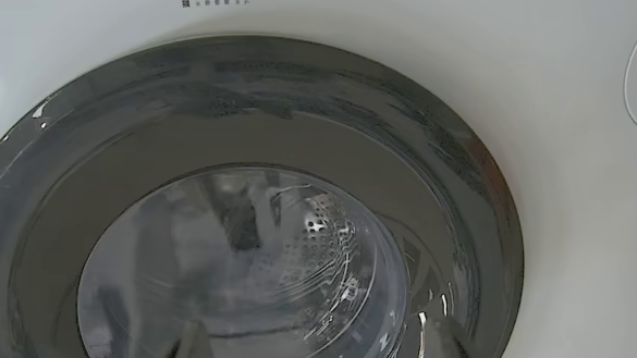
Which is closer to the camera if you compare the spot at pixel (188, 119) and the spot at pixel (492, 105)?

the spot at pixel (188, 119)

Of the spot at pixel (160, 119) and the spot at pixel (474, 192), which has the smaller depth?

the spot at pixel (160, 119)

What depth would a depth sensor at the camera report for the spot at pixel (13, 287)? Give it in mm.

381 millimetres

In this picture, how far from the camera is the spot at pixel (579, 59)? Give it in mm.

408 millimetres

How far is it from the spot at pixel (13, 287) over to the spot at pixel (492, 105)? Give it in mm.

384 millimetres

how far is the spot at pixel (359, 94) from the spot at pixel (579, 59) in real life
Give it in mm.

179 millimetres

